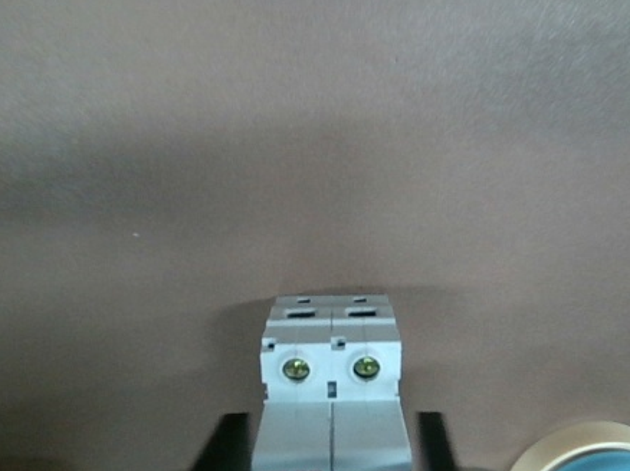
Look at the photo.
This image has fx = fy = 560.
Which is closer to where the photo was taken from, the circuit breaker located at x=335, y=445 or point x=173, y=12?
The circuit breaker located at x=335, y=445

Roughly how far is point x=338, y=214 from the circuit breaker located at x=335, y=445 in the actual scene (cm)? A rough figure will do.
7 cm

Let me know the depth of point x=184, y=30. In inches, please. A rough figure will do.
6 in

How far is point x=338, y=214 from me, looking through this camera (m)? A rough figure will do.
0.17 m

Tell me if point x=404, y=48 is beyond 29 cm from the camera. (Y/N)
N

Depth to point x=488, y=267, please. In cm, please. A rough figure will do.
17 cm

